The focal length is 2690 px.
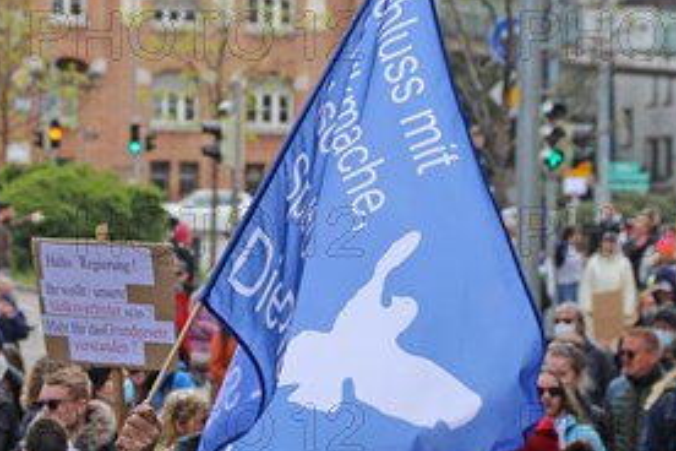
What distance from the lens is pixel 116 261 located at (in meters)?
8.60

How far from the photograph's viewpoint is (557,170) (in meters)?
28.6

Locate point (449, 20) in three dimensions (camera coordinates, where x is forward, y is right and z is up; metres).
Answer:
(40.37, 1.66, 3.06)

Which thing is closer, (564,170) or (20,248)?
(564,170)

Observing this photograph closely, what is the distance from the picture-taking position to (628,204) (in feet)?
197

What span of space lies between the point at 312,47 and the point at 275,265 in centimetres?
3942

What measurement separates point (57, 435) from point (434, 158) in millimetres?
2702

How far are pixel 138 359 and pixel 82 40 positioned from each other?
54112 mm

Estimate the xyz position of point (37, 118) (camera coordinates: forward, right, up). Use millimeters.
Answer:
(53100, -5927, 2106)

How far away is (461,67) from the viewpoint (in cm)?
4412

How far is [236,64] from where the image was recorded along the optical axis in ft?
194

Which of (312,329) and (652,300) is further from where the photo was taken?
(652,300)

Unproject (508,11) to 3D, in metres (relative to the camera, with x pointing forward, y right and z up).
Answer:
(32.27, 2.03, 2.56)

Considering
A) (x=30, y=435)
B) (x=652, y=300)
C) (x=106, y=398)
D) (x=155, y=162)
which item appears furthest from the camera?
(x=155, y=162)

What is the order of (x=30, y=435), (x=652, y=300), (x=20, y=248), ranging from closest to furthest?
1. (x=30, y=435)
2. (x=652, y=300)
3. (x=20, y=248)

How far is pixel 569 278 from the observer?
99.6 feet

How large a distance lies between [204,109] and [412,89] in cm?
5178

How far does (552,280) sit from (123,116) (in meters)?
37.9

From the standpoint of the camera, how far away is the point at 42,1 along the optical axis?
65.1 metres

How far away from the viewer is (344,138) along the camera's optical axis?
26.9 feet

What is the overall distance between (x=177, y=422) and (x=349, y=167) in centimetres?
246

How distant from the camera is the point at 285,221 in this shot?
26.1ft

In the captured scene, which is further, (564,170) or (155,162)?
(155,162)
